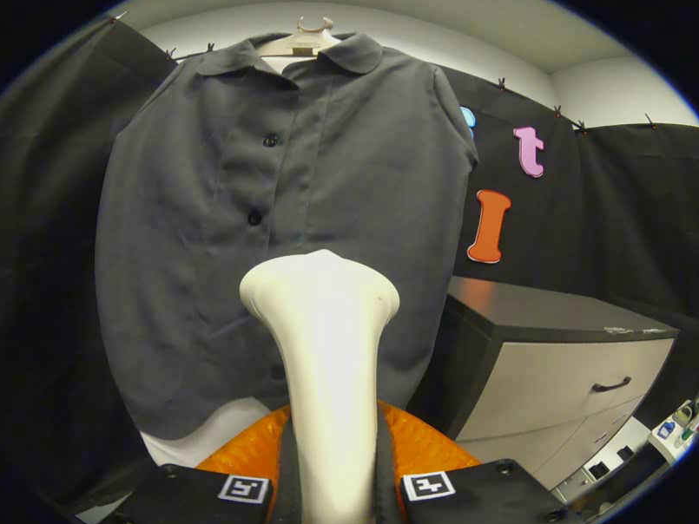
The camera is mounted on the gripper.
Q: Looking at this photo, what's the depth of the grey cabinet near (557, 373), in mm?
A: 234 mm
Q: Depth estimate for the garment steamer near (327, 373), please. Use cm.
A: 10.8 cm
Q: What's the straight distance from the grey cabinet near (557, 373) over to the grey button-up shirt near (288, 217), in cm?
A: 35.6 cm
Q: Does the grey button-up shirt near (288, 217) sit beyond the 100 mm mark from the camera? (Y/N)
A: Y
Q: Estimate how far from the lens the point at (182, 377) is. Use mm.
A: 281 mm
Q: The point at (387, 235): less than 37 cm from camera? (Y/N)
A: Y
